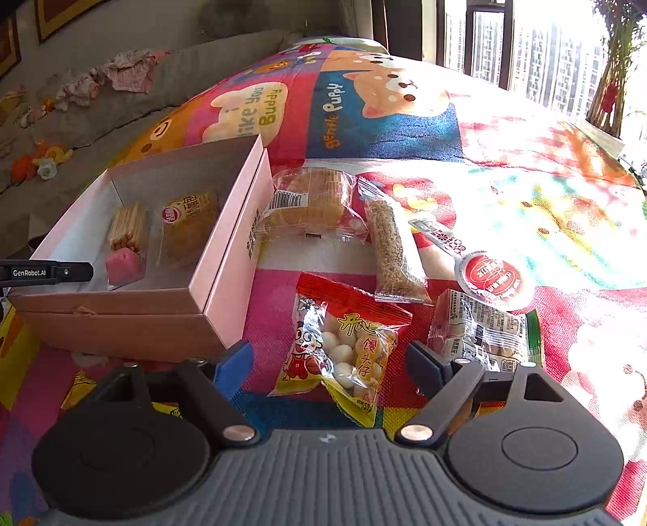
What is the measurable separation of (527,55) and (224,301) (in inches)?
120.10

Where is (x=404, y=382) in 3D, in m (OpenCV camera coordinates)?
(0.044, 0.061, 0.158)

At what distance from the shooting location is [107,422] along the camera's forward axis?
50 mm

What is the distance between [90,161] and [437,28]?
401.0cm

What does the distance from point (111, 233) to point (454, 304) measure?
31.2cm

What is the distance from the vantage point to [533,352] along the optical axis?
0.489 ft

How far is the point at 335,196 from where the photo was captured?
0.224 m

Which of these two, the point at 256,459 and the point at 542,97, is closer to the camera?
the point at 256,459

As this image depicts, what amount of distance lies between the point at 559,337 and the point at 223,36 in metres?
1.608

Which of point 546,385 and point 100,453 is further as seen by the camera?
point 546,385

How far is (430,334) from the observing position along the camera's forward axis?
0.544 ft

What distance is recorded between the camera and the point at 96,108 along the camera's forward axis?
0.983 metres

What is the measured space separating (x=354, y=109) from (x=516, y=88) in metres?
2.848

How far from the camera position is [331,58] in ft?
1.511

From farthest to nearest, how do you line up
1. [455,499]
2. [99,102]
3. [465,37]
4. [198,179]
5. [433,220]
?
[465,37] → [99,102] → [198,179] → [433,220] → [455,499]

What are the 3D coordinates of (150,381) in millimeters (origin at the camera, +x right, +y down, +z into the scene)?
(-56, 34, 79)

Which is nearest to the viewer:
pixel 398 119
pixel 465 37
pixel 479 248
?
pixel 479 248

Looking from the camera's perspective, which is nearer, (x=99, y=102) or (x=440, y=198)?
(x=440, y=198)

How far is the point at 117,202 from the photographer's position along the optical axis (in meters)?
0.288

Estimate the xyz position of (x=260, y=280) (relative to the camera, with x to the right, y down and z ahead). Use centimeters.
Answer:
(-5.0, 0.5, 22.1)

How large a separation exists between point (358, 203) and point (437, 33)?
412.0 cm

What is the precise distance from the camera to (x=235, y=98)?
0.401 m

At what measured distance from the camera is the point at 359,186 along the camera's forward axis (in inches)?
10.28
